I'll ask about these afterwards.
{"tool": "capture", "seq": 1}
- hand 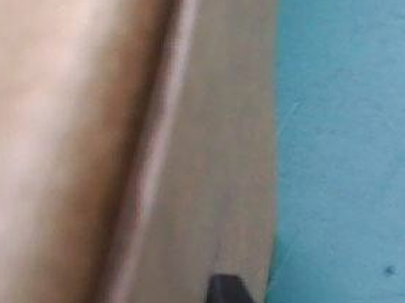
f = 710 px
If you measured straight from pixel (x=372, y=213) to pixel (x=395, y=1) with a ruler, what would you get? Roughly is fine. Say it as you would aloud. eight centimetres
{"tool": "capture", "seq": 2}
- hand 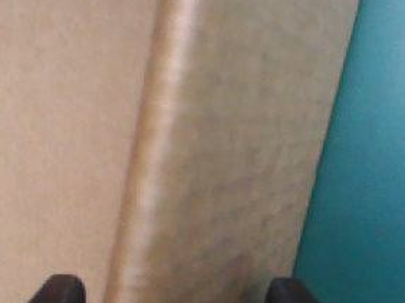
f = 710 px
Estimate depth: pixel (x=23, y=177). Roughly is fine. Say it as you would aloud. nineteen centimetres
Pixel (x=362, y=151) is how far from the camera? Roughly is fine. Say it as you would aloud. seventeen centimetres
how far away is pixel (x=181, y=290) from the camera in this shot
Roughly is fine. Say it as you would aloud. nine centimetres
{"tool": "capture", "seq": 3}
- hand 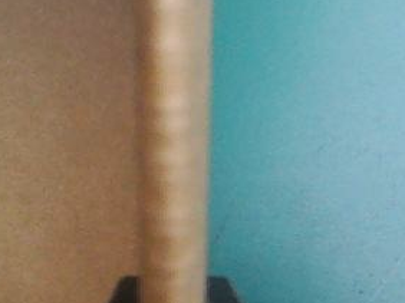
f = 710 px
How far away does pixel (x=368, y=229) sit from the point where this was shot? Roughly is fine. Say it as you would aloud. thirty-seven centimetres
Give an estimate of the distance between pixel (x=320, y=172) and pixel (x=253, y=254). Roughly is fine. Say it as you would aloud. six centimetres
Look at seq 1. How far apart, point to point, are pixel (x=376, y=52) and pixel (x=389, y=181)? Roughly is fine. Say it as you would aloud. five centimetres
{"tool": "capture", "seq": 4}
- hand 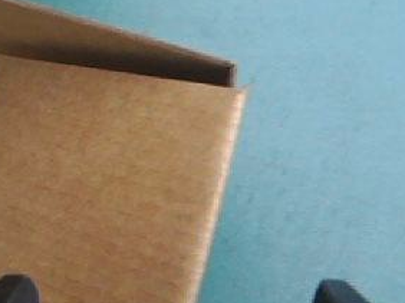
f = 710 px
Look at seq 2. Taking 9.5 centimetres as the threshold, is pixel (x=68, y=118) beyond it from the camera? yes
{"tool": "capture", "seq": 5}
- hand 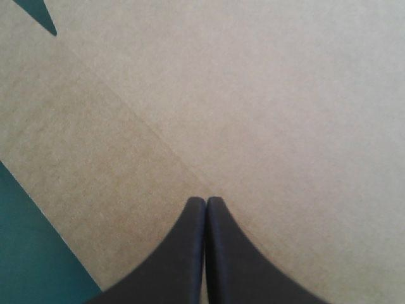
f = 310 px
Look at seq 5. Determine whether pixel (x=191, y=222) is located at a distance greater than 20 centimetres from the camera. no
